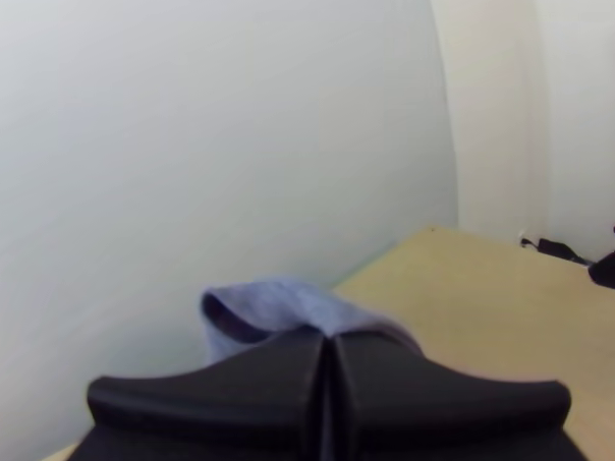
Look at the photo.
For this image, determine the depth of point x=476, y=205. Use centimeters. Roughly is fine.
102 centimeters

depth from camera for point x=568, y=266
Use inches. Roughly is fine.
17 inches

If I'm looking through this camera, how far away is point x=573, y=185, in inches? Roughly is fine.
54 inches

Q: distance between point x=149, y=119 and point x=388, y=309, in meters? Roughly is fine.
0.43 meters

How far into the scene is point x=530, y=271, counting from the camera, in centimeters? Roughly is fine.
46 centimeters

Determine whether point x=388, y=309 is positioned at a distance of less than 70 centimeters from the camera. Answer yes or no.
Yes

